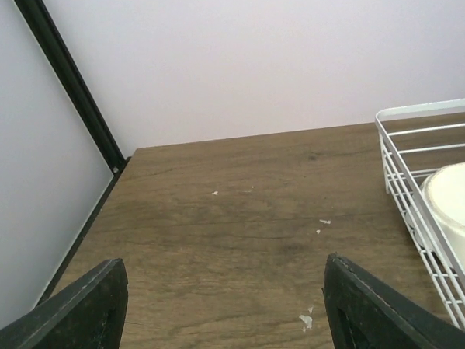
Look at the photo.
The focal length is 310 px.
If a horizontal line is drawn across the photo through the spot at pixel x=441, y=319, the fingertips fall above it.
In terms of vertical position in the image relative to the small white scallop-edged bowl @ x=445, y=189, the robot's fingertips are further down.
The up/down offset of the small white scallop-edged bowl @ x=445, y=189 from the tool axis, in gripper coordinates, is 9.6 cm down.
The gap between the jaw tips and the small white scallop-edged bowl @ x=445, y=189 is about 34.9 cm.
